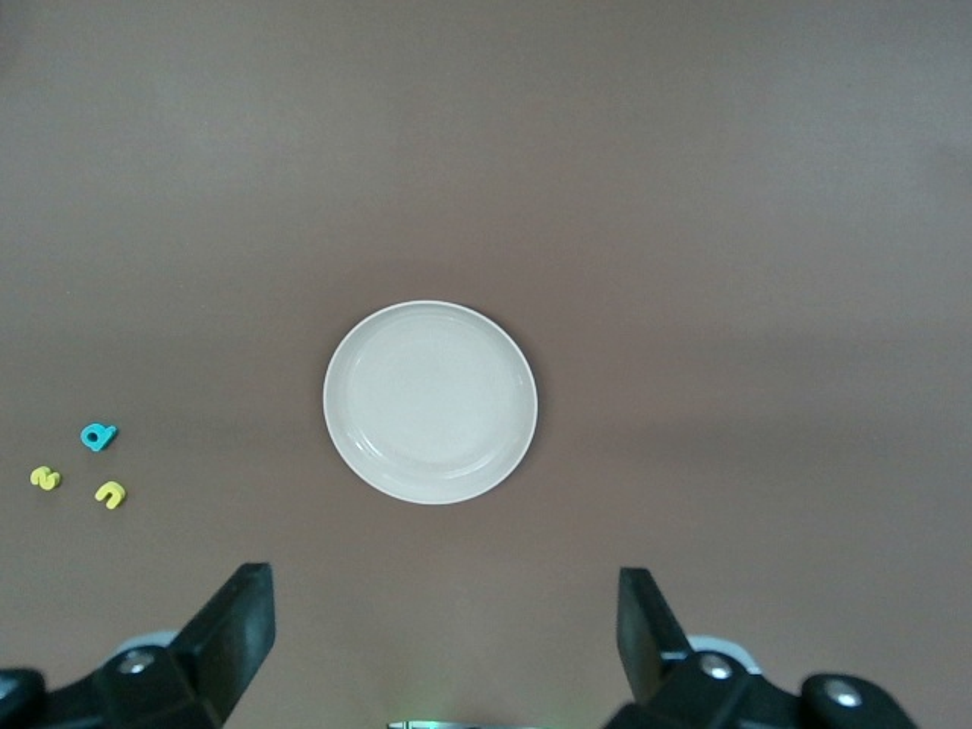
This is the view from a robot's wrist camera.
Where is the beige plate near (432, 403) left-right relative to the gripper fingers, and how far?
A. 0.041m to the left B. 0.041m to the right
A
Given the gripper's current pointing direction, how far ahead of the fingertips is the beige plate near (432, 403)?
A. 0.401m B. 0.864m C. 0.086m D. 0.186m
A
